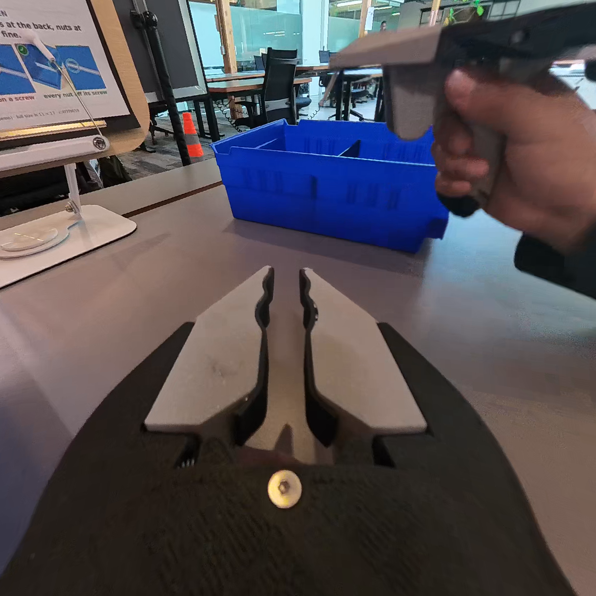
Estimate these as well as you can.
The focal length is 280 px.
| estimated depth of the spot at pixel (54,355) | 0.225 meters |
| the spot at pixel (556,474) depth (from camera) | 0.162 meters |
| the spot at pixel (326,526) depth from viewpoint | 0.046 meters |
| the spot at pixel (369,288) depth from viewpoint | 0.289 meters |
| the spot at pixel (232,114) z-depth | 4.649 meters |
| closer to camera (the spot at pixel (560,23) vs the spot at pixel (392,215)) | The spot at pixel (560,23) |
